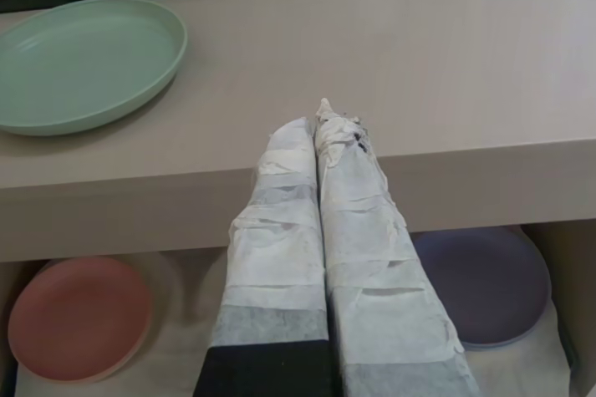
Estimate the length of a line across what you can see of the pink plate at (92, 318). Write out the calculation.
Actual size ≈ 19.4 cm
Opposite edges: (10, 318), (150, 318)
Apparent size = 150 - 10 = 140 px
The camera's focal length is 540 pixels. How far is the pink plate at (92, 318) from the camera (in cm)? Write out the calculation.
Distance = focal length * actual size / apparent size = 540 * 19.4 / 140 = 74.8 cm
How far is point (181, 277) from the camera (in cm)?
79.9
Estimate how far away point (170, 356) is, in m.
0.715
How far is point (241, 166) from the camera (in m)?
0.360
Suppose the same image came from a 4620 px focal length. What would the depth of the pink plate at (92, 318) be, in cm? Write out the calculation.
Distance = focal length * actual size / apparent size = 4620 * 19.4 / 140 = 640.2 cm
